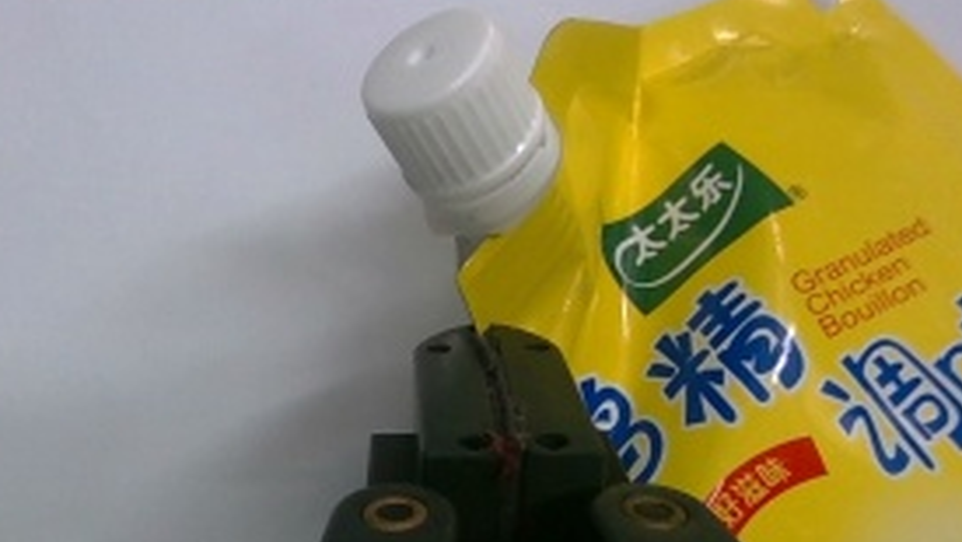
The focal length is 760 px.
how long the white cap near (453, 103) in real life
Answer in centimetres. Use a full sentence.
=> The longest visible dimension of the white cap near (453, 103) is 2.5 centimetres.
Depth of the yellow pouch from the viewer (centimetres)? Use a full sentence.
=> The yellow pouch appears at a camera distance of 10.4 centimetres.
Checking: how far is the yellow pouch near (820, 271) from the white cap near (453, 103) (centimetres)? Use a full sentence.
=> Measured point to point, the yellow pouch near (820, 271) and the white cap near (453, 103) are 5.9 centimetres apart.
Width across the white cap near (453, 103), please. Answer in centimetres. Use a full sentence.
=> In reality, the white cap near (453, 103) is 1.7 centimetres wide.
